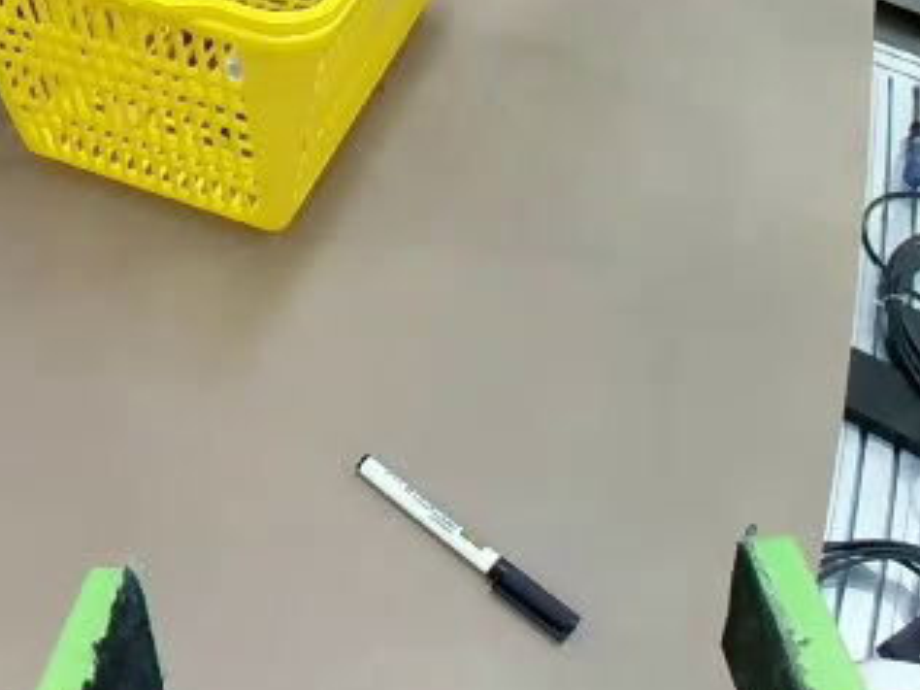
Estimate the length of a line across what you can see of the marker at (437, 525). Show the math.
Real size ~ 13.6 cm
Edge pixels: (359, 465), (571, 630)
Size in the image = sqrt((571 - 359)**2 + (630 - 465)**2) = 269 px
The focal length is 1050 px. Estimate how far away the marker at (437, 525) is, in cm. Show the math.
Depth = focal length * real size / size in the image = 1050 * 13.6 / 269 = 53.1 cm
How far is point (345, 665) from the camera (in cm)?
46.7
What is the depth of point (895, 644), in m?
0.62
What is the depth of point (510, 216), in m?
0.66
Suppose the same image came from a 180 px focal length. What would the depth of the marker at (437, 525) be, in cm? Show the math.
Depth = focal length * real size / size in the image = 180 * 13.6 / 269 = 9.1 cm
